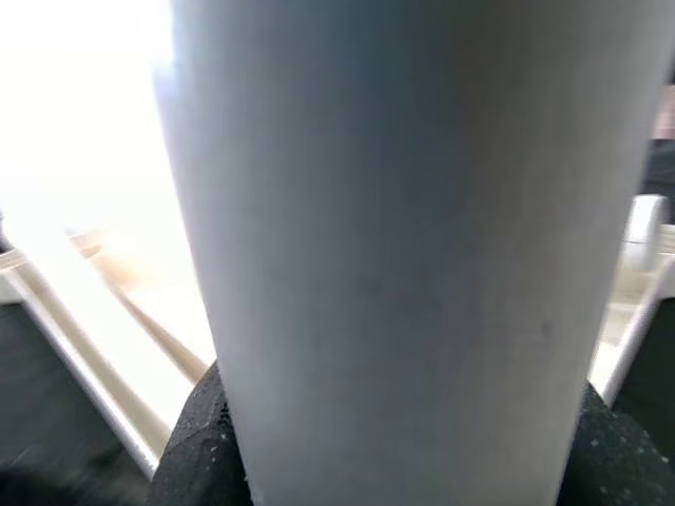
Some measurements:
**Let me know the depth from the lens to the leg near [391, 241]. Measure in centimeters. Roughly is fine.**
It's 5 centimeters away.

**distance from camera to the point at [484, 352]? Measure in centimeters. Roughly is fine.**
It's 5 centimeters away.

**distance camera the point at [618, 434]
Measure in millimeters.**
About 63 millimeters from the camera.

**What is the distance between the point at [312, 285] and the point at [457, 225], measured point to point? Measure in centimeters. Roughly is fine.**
Best guess: 2 centimeters.

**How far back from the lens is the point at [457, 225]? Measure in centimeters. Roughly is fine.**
5 centimeters from the camera.

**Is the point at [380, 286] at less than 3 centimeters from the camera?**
no

